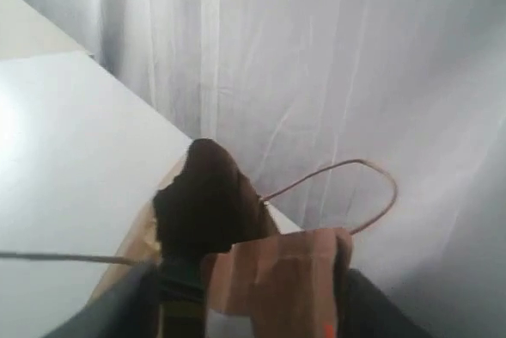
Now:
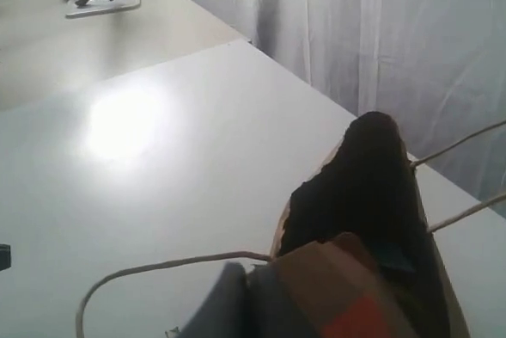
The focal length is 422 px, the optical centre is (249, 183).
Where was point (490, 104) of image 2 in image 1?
[310, 140]
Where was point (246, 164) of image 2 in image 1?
[70, 189]
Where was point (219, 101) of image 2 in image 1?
[46, 117]
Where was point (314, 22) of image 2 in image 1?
[159, 47]
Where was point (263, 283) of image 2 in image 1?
on the gripper
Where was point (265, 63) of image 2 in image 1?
[106, 82]
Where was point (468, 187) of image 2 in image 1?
[295, 216]
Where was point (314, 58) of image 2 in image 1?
[159, 83]
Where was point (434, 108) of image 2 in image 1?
[266, 141]
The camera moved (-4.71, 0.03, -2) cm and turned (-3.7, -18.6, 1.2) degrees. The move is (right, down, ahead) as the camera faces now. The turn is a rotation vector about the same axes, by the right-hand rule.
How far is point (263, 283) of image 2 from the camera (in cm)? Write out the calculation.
Same point in image 1: it moves with the camera, so can't triangulate
Depth ~ 10.3 cm
